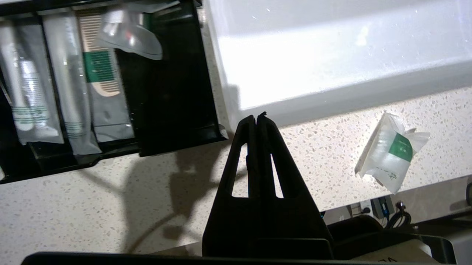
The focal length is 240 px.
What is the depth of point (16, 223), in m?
0.276
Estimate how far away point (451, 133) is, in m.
0.315
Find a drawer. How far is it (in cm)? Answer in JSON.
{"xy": [166, 83], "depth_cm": 24.3}
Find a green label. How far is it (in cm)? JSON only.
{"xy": [400, 150], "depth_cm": 28.5}
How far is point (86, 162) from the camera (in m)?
0.223
